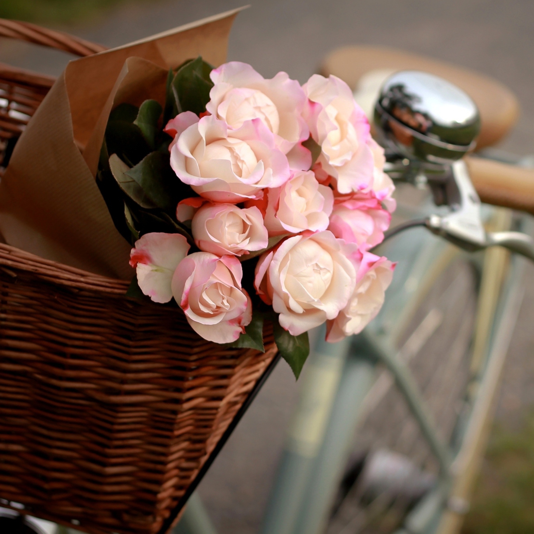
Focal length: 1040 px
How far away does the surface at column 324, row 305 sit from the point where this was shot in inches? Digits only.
24.2
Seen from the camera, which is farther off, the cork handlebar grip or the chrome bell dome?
cork handlebar grip
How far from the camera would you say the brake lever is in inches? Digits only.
31.1
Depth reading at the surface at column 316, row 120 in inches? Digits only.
25.0
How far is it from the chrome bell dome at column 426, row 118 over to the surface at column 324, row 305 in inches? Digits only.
7.8
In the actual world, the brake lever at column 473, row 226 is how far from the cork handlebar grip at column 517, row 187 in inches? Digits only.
3.6
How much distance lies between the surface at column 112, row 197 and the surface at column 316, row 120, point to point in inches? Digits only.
5.2
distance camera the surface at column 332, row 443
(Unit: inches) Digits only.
37.2
